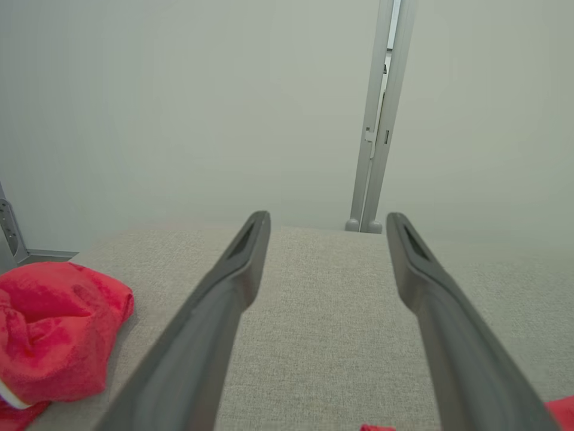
Estimate the real-world distance between pixel (214, 302) and pixel (537, 336).
a. 5.1 inches b. 15.2 inches c. 2.9 inches d. 8.8 inches
-> b
Pixel (226, 130) and pixel (214, 302): which of them is farther from the lens?
a. pixel (214, 302) b. pixel (226, 130)
-> b
What's the distance to pixel (311, 70) from the camera position?
a. 55.2 inches b. 27.0 inches
-> b
How far away does pixel (537, 336) sit from the point where this was shot?
a. 6.9 inches b. 11.5 inches
-> b
How far does pixel (71, 150) lie from the point of view of this shot?
a. 22.8 inches b. 32.2 inches c. 45.7 inches d. 16.1 inches
-> b
